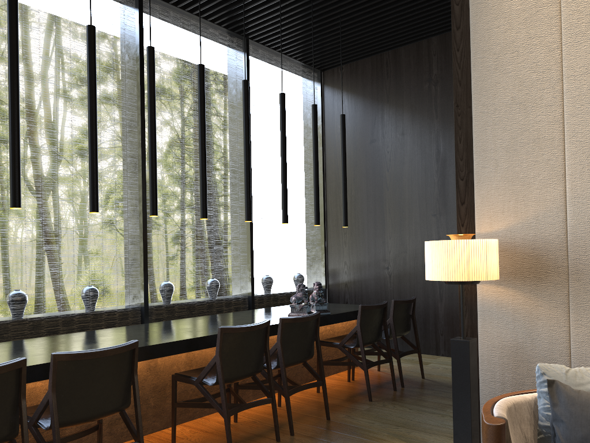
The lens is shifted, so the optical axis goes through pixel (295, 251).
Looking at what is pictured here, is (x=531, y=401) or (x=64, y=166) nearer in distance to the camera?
(x=531, y=401)

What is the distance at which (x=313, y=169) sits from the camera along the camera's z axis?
5.32m

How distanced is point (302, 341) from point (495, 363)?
1.44 m

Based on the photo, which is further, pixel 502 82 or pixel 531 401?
pixel 502 82

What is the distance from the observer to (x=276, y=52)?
6668 millimetres

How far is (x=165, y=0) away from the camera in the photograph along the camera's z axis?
5.29 meters

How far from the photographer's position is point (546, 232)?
2702 mm

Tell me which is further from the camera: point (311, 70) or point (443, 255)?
point (311, 70)

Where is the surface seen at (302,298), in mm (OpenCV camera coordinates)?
(66, 430, 4695)

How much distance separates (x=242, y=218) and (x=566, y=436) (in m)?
4.62

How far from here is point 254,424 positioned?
383 cm

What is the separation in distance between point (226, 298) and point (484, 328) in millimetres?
3594

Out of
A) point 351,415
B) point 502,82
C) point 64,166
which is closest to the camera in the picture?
point 502,82

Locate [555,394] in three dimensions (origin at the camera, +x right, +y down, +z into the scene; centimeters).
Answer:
(110, 60, 215)

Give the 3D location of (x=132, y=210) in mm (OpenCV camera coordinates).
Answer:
(-1607, -404, 5035)

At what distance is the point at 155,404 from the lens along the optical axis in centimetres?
372

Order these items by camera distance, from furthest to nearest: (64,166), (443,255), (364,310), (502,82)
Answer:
(64,166) > (364,310) > (502,82) > (443,255)

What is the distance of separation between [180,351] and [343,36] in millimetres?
4566

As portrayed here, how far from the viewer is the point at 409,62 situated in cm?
651

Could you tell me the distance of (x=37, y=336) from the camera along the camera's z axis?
432 cm

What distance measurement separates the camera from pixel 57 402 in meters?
2.45

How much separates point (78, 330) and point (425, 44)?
5176 millimetres

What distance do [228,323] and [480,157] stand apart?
246cm
